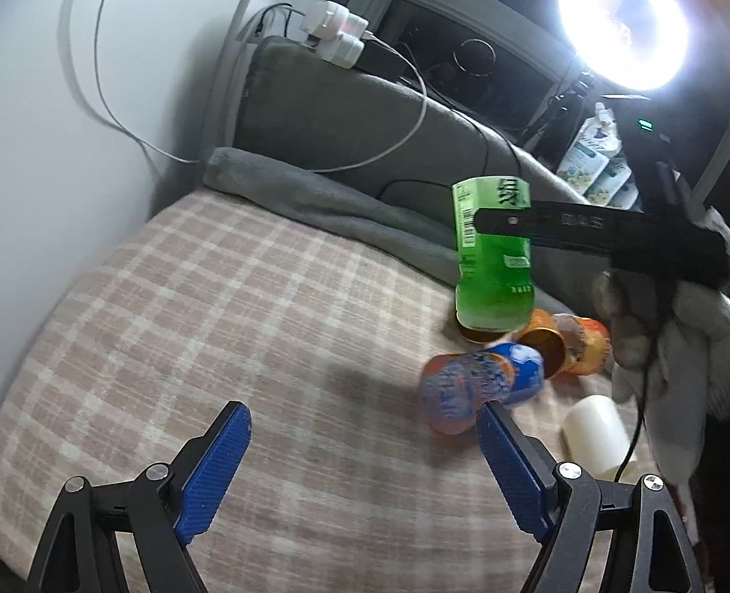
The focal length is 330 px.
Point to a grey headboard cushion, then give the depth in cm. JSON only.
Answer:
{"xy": [349, 108], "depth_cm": 35.3}

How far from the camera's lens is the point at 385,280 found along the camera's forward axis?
1.229ft

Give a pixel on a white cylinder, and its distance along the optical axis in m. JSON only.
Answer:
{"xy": [595, 433], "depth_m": 0.255}

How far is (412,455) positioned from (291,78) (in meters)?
0.428

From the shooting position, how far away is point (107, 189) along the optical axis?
24.7cm

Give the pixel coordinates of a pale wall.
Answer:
(27, 151)

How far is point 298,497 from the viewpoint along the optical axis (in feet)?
0.563

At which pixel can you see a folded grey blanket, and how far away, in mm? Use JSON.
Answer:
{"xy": [317, 198], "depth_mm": 380}

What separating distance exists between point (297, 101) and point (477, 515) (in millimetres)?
477

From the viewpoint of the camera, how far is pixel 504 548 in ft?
0.608

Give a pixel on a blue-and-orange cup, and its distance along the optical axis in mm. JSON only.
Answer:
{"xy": [482, 383], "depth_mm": 227}

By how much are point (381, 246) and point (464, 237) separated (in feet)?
0.592

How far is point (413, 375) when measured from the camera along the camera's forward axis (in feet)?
0.947

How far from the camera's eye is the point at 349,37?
0.285 m

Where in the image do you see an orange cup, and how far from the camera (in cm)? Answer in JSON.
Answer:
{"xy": [571, 343], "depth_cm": 35.0}

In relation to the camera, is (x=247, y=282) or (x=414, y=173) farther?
(x=414, y=173)

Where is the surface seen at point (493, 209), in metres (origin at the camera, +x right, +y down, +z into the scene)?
(0.088, -0.061, 0.207)

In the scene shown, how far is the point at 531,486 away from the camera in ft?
0.212

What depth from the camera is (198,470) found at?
0.069 meters

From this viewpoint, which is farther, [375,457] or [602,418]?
[602,418]

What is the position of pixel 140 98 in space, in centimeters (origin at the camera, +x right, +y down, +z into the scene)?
(-22.8, -20.8, 22.7)

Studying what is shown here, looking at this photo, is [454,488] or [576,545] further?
[454,488]

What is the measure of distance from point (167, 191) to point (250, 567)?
441 millimetres
